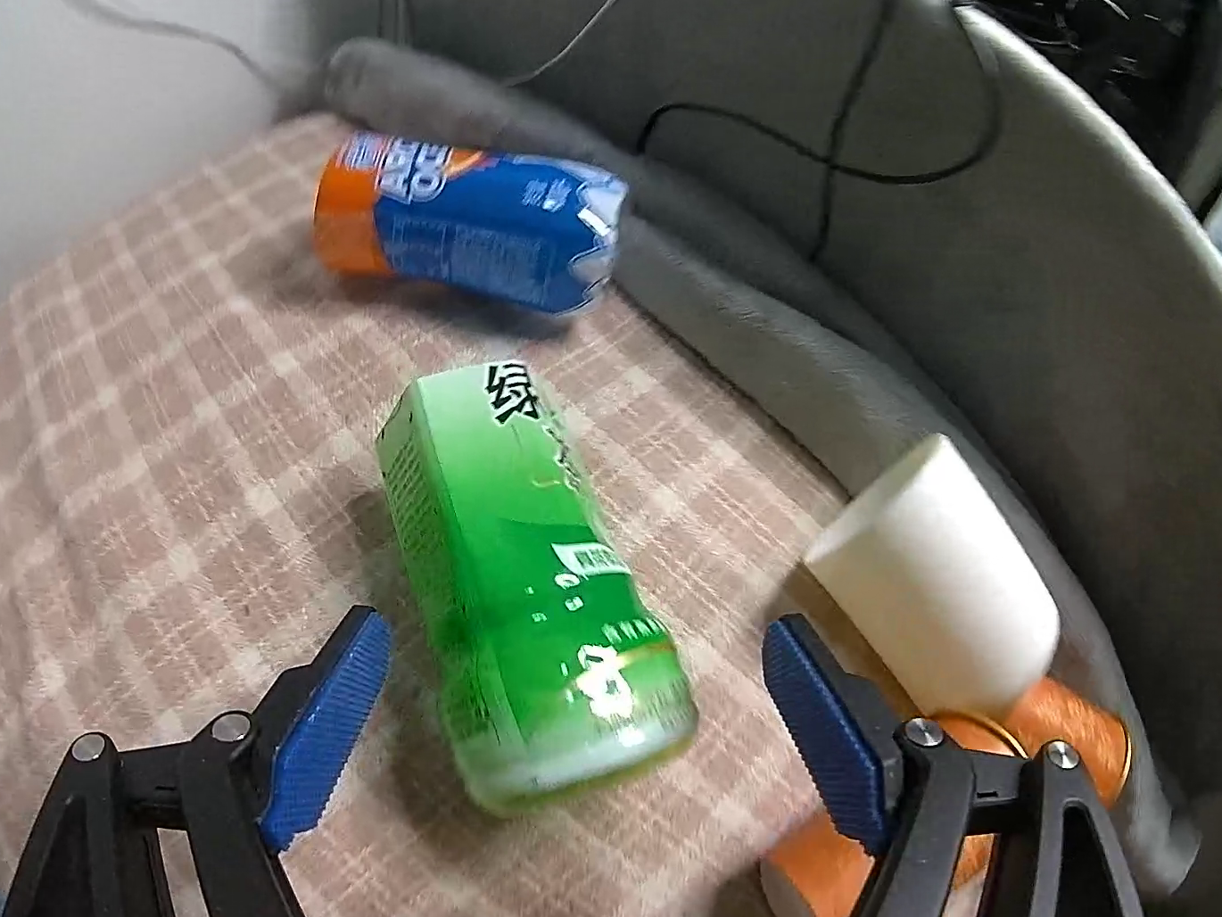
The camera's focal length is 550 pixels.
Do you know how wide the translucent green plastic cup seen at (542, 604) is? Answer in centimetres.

5.3 cm.

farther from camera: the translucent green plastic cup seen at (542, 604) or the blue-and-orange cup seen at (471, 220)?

The blue-and-orange cup.

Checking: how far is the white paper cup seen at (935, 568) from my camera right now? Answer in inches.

5.7 in.

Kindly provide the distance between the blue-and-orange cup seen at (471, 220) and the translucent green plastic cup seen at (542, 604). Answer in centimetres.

14.4 cm.

